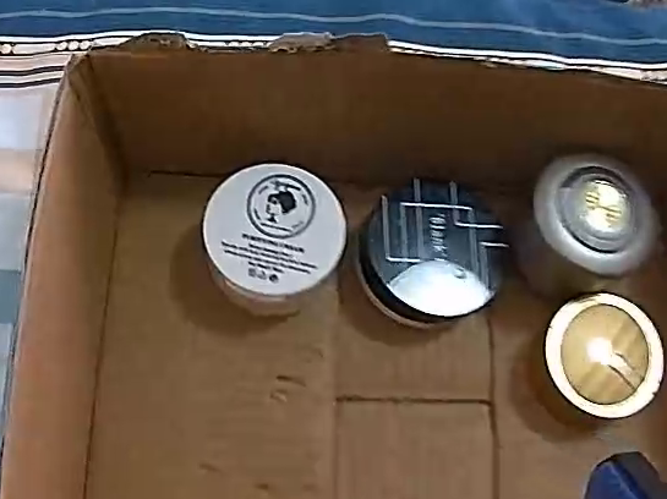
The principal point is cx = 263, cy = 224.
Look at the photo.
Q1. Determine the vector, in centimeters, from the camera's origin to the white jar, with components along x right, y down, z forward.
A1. (0.2, -0.1, 35.3)

